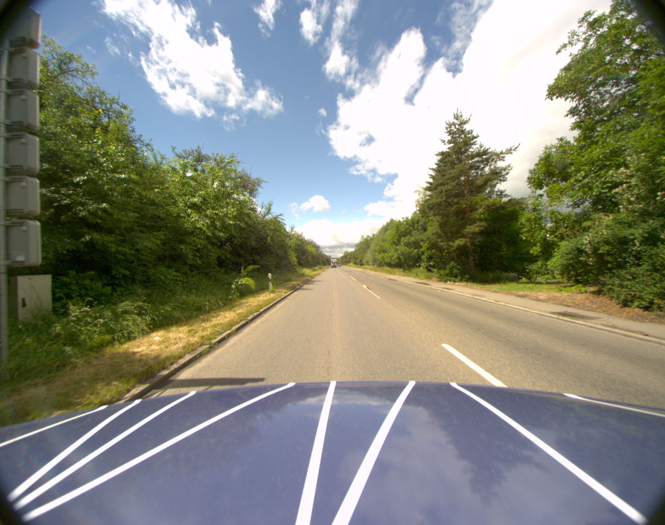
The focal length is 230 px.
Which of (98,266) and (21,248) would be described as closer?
(21,248)

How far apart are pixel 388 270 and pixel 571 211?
24.8 meters

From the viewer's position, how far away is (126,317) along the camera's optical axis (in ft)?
18.7

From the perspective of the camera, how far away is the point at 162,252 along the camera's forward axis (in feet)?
33.9

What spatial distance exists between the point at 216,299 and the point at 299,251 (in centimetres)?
3855

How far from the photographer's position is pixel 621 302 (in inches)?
269

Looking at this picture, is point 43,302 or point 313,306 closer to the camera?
point 43,302

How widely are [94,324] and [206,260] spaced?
297 inches

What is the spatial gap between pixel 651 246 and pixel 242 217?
16.6m

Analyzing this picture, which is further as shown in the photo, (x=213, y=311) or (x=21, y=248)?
(x=213, y=311)

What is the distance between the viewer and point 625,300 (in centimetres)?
673

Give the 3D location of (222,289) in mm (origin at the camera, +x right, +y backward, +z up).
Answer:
(-6267, -13108, -1378)

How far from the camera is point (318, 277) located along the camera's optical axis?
1101 inches

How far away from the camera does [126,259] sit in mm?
7304

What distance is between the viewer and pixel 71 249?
5.71 meters

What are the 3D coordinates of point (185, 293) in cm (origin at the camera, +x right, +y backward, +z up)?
(-639, -1009, -123)

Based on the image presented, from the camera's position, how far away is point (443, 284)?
17550 mm

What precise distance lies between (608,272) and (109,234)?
50.9 ft

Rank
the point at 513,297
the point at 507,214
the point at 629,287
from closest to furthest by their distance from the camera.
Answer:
the point at 629,287, the point at 513,297, the point at 507,214

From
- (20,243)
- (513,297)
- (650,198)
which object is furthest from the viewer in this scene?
(513,297)

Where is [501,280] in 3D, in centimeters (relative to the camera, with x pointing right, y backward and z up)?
(1228, -1708, -108)

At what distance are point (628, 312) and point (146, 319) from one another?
13.5m

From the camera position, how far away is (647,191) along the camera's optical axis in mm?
6222
